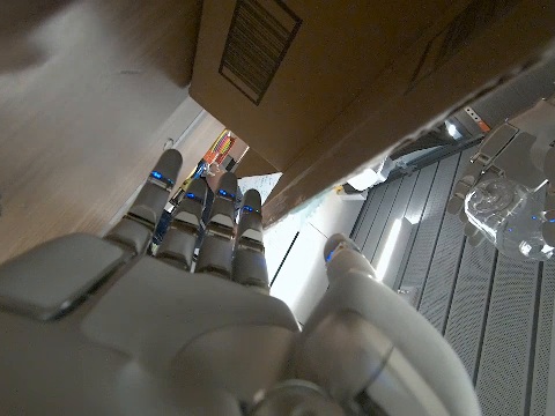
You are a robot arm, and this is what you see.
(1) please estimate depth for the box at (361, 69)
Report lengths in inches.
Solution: 6.8 inches.
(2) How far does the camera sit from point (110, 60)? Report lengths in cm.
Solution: 14.3 centimeters.
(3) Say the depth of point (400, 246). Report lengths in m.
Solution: 2.209 meters.
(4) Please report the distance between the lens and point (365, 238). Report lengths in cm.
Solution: 271.9 centimeters.
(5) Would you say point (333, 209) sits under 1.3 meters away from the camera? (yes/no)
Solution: No.
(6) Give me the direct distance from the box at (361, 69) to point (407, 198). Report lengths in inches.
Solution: 106.2 inches.
